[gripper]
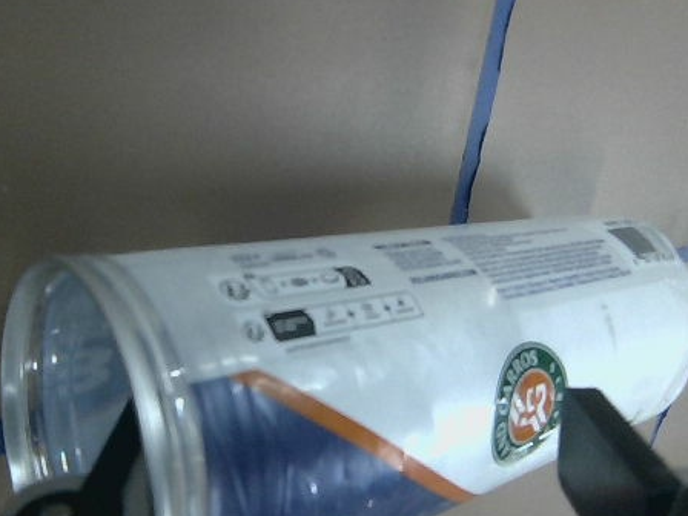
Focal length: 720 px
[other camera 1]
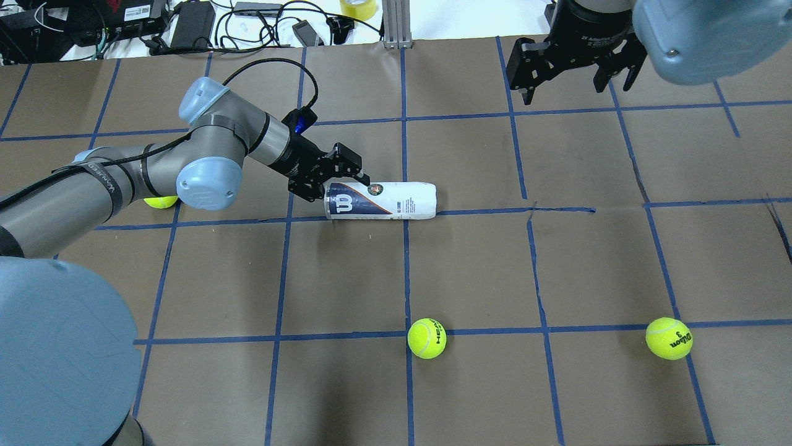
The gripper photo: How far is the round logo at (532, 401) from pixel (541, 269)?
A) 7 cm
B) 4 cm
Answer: B) 4 cm
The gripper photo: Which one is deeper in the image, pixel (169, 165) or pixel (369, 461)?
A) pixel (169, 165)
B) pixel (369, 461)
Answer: A) pixel (169, 165)
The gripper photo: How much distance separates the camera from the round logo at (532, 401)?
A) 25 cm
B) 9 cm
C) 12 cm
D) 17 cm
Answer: D) 17 cm
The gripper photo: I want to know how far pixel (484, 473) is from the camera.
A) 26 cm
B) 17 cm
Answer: B) 17 cm
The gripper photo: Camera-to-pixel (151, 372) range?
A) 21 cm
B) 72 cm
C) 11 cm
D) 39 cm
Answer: C) 11 cm
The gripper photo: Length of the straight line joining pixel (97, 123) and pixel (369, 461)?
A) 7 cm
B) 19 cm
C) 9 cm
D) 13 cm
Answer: C) 9 cm
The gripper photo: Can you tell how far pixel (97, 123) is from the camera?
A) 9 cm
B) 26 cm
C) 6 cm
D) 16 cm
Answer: D) 16 cm
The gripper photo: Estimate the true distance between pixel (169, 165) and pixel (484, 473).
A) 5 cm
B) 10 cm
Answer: B) 10 cm
